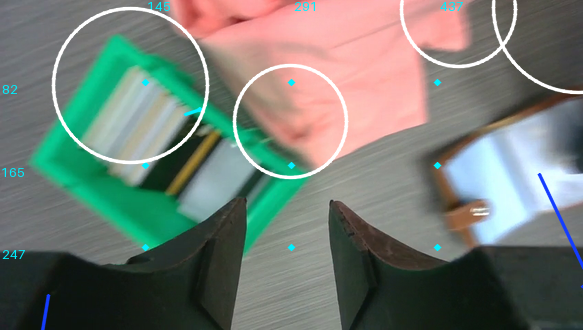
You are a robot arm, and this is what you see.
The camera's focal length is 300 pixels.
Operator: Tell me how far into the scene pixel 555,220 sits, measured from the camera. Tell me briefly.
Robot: In camera coordinates, pixel 555,220 has a depth of 0.296 metres.
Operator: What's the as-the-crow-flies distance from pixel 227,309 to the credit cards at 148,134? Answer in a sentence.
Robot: The Euclidean distance from pixel 227,309 to the credit cards at 148,134 measures 0.207 metres.
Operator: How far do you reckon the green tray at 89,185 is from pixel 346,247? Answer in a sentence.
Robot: The distance from the green tray at 89,185 to pixel 346,247 is 0.226 metres.
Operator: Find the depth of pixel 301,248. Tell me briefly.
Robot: The depth at pixel 301,248 is 0.309 metres.
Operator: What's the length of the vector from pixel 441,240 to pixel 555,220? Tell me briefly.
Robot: Between pixel 441,240 and pixel 555,220, the distance is 0.115 metres.
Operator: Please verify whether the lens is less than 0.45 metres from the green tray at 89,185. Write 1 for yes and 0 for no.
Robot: 1
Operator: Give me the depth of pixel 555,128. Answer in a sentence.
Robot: As far as I can tell, pixel 555,128 is 0.268 metres from the camera.
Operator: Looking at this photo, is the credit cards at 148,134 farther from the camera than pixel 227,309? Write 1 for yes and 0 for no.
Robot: 1
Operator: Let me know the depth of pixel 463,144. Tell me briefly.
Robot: The range from the camera to pixel 463,144 is 0.286 metres.
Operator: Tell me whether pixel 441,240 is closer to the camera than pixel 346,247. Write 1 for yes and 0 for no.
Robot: 0
